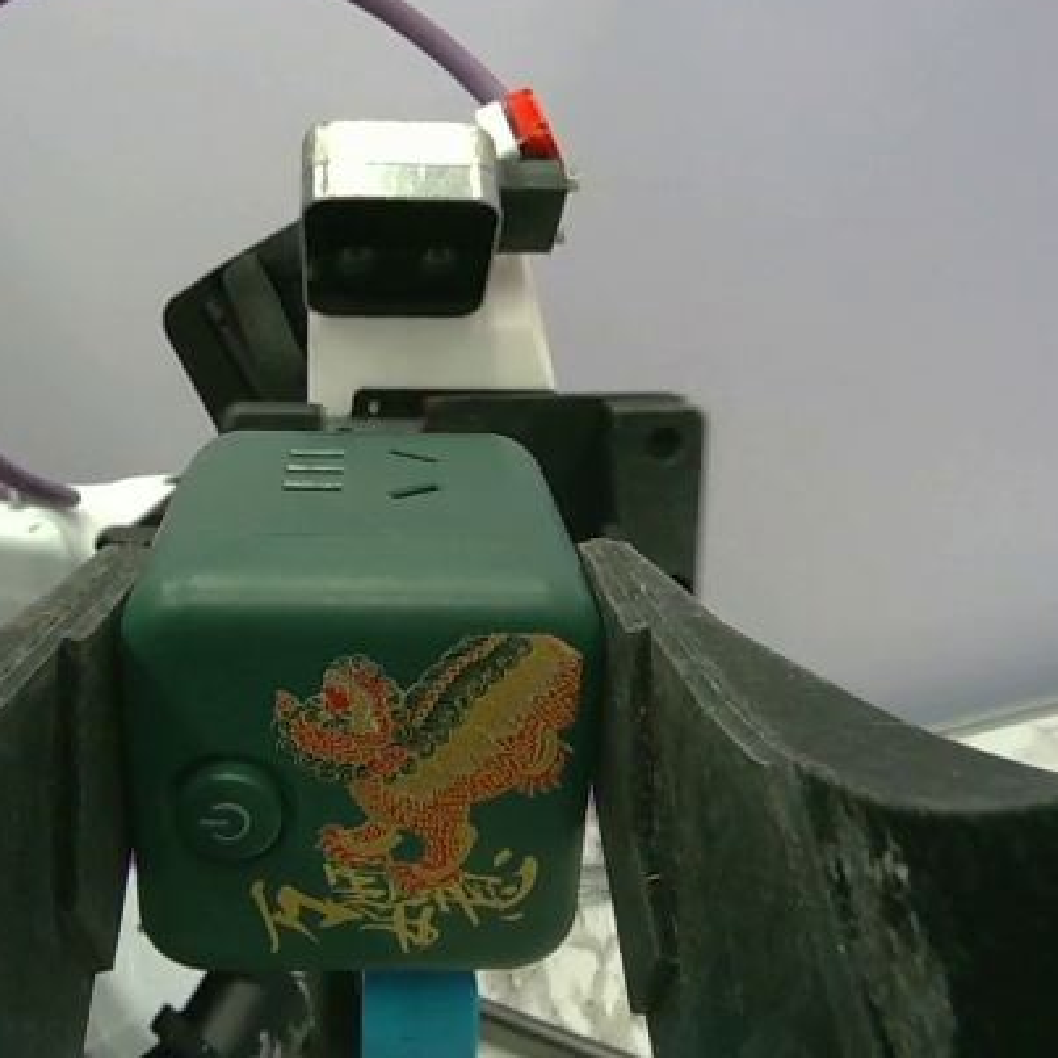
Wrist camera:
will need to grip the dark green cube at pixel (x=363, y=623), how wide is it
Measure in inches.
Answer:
Just about 2.1 inches.
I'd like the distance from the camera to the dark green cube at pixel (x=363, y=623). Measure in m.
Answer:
The depth is 0.113 metres.
